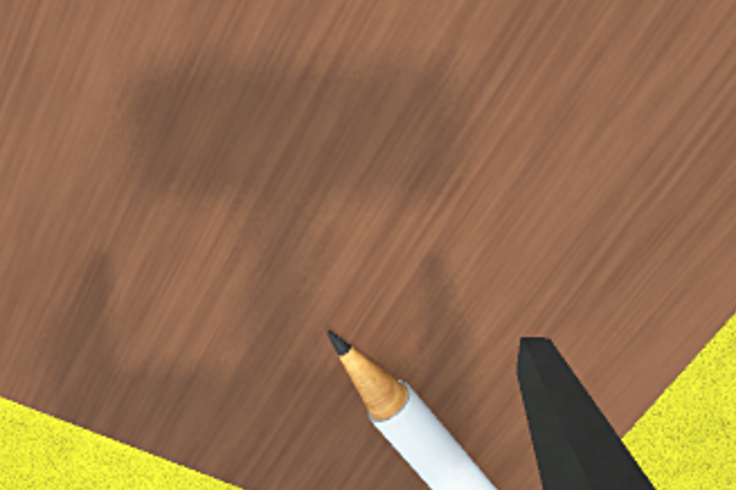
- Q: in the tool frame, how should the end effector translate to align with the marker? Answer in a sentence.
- Lining up the fingers on the marker means moving them 4.8 cm to the right and 11.9 cm down.
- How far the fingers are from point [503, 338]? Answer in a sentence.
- From the fingertips, the distance to point [503, 338] comes to 15.7 cm.
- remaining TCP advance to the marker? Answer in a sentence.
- Projected onto the approach axis, the distance from the fingertips to the marker comes to 9.6 cm.
